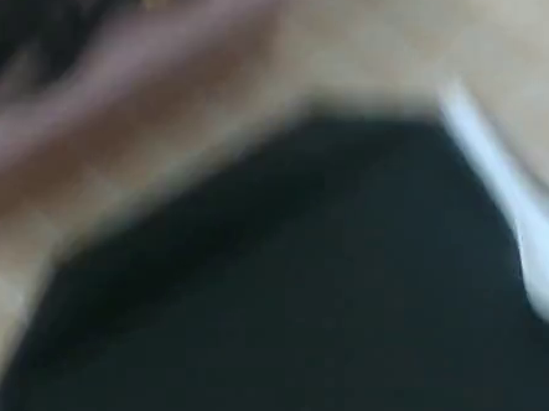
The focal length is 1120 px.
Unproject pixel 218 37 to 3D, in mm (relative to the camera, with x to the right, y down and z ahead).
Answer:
(-28, -82, 566)

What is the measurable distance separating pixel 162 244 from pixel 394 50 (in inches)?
7.61

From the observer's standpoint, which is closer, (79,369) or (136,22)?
(79,369)

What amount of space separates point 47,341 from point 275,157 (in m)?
0.148

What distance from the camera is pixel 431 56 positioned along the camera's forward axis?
2.156 ft

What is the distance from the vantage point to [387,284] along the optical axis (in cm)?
56.6

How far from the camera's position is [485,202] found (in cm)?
59.7

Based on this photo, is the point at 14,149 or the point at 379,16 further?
the point at 379,16

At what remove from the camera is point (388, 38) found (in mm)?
663

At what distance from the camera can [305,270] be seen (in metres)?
0.569

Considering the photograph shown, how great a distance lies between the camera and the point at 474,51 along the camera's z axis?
660mm

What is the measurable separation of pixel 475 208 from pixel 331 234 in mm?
78

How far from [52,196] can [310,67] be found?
0.547ft

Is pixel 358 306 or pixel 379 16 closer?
pixel 358 306

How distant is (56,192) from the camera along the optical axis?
582 millimetres

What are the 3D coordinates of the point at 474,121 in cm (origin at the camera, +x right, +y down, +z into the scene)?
(10.6, -4.4, 60.8)

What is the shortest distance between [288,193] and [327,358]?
0.094 meters

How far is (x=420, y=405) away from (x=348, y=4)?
261mm

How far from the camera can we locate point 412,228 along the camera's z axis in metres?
0.587

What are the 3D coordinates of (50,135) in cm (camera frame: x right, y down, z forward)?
(-9.9, -3.1, 50.3)

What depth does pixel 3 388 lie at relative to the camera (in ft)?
1.703
